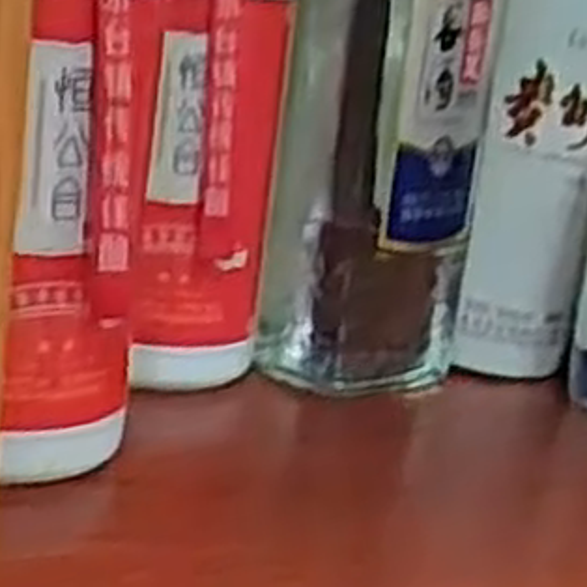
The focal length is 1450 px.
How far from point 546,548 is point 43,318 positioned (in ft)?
0.794

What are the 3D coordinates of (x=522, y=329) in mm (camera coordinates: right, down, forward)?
(87, 14, 563)

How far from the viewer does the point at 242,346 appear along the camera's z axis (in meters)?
0.517

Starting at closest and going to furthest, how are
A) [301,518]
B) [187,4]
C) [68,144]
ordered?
[68,144], [187,4], [301,518]

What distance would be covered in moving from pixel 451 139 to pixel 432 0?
52 mm

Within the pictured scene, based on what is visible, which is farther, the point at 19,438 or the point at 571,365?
the point at 571,365

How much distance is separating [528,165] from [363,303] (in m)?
0.079

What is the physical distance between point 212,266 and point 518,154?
0.426 ft

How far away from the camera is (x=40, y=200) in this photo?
1.199ft

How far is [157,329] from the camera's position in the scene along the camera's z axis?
0.483m

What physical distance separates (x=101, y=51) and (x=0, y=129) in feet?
0.385

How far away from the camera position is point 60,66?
1.178ft

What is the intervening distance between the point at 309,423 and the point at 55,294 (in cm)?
18.5

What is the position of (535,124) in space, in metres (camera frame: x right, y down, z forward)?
(0.087, -0.061, 0.536)

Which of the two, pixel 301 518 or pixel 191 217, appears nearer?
pixel 191 217

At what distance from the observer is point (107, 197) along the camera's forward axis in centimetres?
36.7

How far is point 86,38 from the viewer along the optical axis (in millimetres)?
359

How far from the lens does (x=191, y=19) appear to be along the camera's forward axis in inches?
18.17

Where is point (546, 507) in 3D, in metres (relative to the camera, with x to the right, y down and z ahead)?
(0.093, 0.079, 0.535)

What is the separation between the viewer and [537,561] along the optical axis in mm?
539

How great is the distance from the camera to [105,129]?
0.365m

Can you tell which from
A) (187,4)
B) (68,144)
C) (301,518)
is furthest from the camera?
(301,518)
